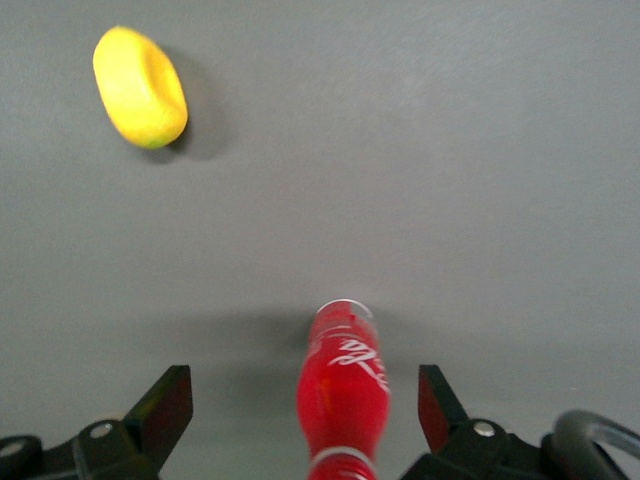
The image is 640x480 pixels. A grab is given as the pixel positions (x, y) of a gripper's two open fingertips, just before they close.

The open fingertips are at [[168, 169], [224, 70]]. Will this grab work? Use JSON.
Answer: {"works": false, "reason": "slips"}

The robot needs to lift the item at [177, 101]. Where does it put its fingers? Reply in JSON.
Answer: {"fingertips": [[101, 117], [193, 71]]}

